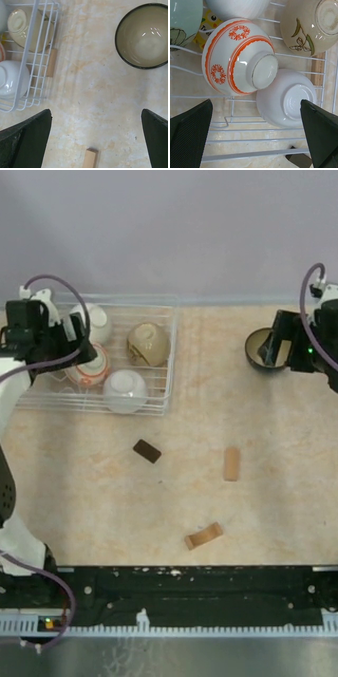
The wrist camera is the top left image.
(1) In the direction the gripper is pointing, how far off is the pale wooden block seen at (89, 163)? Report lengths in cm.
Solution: 2.5 centimeters.
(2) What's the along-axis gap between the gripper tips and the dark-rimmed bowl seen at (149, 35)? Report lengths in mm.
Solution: 232 millimeters.
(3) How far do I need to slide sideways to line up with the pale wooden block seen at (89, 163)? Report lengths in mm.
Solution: Left: 22 millimeters.
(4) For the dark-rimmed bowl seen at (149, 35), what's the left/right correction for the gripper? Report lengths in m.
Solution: Right: 0.111 meters.
